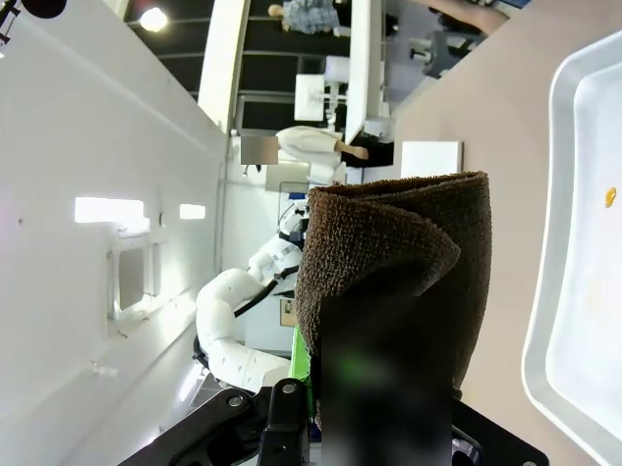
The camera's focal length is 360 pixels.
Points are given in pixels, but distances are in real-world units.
The spot at pixel (171,177) lies at a distance from the spot at pixel (92,289) of about 6 feet.
Out of the spot at pixel (92,289) and the spot at pixel (312,90), closest to the camera is the spot at pixel (92,289).
The distance of the spot at pixel (401,269) from the spot at pixel (87,180) is about 9 feet.
In camera coordinates, the spot at pixel (440,131) has a depth of 2 feet.
Measured from the camera, the spot at pixel (87,180) is 7 feet away.
The z-distance from the camera to the spot at pixel (171,177) is 12 feet.
